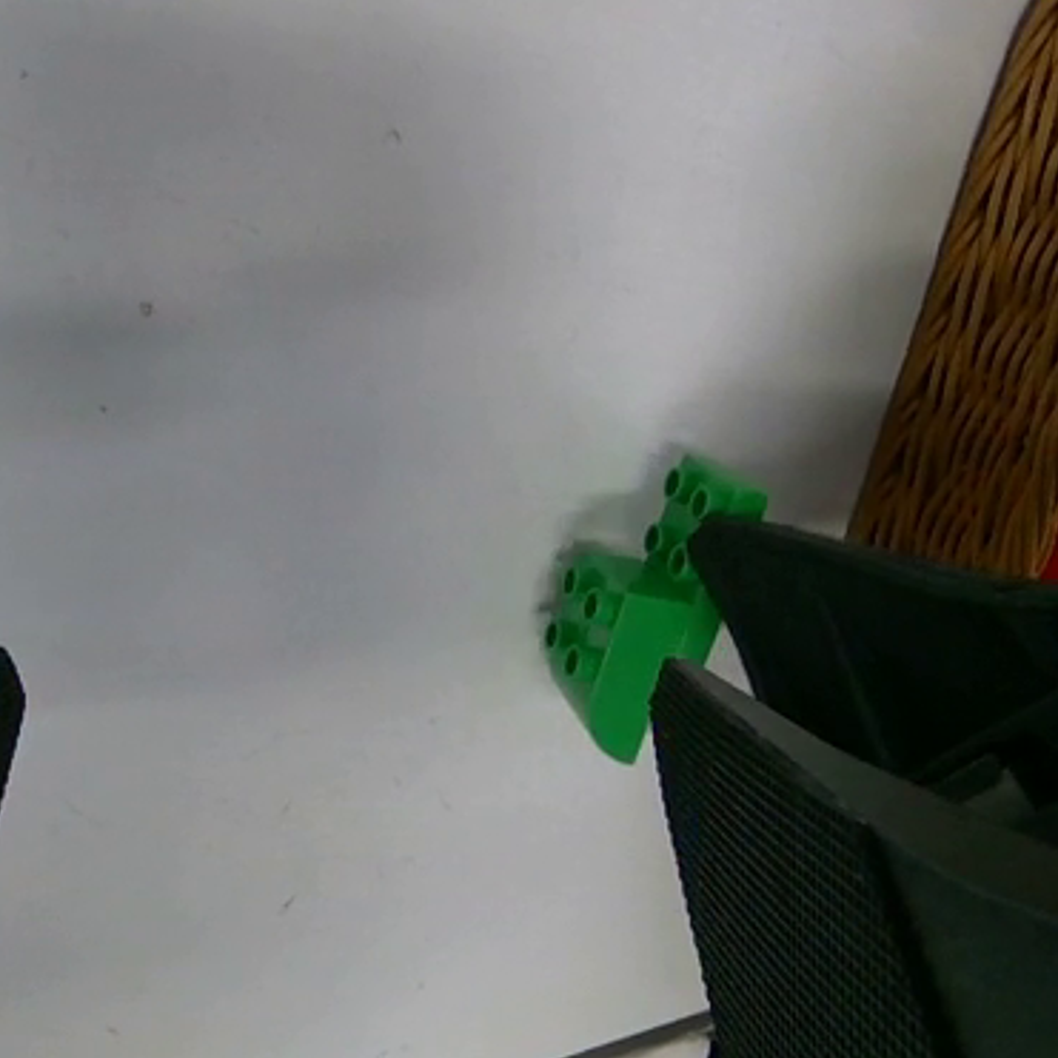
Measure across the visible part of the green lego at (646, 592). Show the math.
Physical span ~ 7.2 cm
Opposite edges: (571, 700), (729, 473)
Span in pixels = sqrt((729 - 571)**2 + (700 - 473)**2) = 277 px
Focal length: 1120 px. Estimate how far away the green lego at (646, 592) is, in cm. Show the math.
Depth = focal length * physical span / span in pixels = 1120 * 7.2 / 277 = 29.1 cm
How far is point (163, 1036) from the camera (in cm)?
31.8
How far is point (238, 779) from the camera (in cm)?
29.0
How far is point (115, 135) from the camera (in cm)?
21.0
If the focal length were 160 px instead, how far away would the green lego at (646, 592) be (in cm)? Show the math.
Depth = focal length * physical span / span in pixels = 160 * 7.2 / 277 = 4.2 cm
